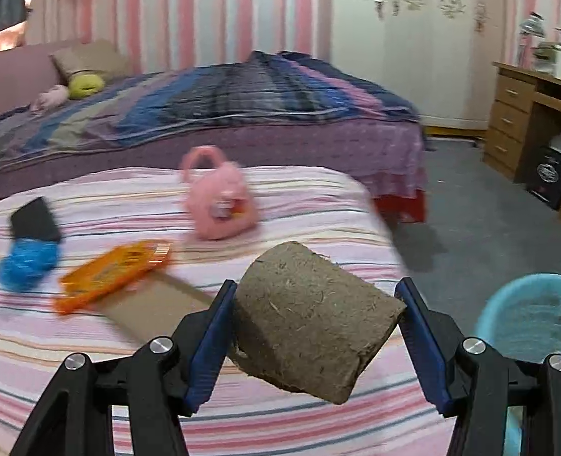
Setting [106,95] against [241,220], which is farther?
[106,95]

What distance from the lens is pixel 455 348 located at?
71 mm

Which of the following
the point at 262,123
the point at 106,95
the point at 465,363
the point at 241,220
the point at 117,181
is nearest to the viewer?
the point at 465,363

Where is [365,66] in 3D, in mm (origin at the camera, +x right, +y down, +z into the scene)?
(591, -1157, 1958)

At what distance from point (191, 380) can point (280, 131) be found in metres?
0.836

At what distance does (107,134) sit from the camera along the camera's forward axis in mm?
839

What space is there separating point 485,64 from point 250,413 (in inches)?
111.75

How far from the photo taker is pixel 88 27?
2.068 m

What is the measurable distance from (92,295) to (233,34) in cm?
268.4

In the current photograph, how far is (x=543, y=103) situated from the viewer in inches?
45.69

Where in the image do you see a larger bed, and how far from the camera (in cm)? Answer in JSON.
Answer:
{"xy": [216, 110], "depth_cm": 87.2}

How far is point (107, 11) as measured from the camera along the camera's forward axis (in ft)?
6.616

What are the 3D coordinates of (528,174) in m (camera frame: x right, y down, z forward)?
(1.505, -0.311, 1.440)

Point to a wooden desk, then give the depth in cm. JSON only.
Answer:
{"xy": [538, 110], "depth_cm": 126.0}

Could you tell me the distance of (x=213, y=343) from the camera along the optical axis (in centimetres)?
8.7

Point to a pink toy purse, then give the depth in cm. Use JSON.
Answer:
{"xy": [218, 195], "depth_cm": 31.3}

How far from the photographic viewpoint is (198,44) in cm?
232.3

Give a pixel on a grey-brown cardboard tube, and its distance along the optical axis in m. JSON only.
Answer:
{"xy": [317, 326], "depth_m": 0.094}

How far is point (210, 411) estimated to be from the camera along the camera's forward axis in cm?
18.2

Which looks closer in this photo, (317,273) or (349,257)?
(317,273)

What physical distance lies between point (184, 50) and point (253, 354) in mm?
2877

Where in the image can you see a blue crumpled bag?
[27,263]

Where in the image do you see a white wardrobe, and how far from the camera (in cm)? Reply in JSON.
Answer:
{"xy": [417, 4], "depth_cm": 169.1}
